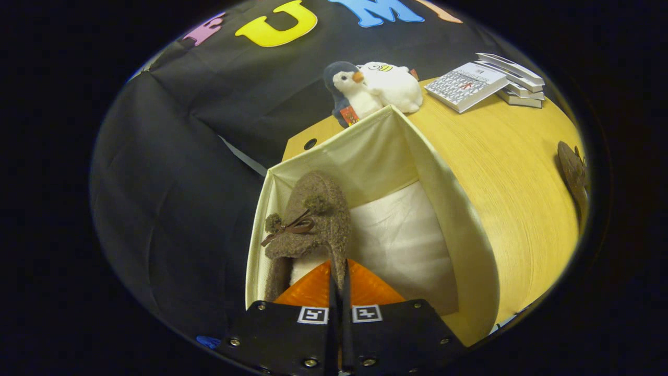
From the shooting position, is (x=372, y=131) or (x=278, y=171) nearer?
(x=372, y=131)

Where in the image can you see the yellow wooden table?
(511, 172)

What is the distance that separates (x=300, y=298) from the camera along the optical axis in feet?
0.266

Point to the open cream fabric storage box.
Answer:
(443,183)

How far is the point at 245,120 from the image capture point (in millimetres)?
643

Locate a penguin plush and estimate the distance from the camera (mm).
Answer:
(347, 94), 329 mm

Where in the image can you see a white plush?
(394, 85)

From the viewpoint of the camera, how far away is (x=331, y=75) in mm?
288

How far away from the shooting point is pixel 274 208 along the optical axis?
0.199m

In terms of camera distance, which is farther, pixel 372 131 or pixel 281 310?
pixel 372 131

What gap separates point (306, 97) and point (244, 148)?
438mm

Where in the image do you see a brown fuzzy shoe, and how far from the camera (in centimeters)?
(313, 219), 14.5 centimeters

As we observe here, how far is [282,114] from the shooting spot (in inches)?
25.88

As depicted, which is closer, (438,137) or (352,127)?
(352,127)

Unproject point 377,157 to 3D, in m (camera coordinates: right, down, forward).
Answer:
(0.049, -0.054, 0.209)

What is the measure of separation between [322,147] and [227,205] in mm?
714

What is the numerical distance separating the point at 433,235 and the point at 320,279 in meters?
0.193

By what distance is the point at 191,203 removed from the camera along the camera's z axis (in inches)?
20.47

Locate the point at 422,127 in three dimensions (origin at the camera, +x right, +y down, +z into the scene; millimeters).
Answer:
(196, -182, 340)

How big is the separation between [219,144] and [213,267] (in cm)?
66.1

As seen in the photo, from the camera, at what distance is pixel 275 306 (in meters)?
0.064

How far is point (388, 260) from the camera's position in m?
0.245
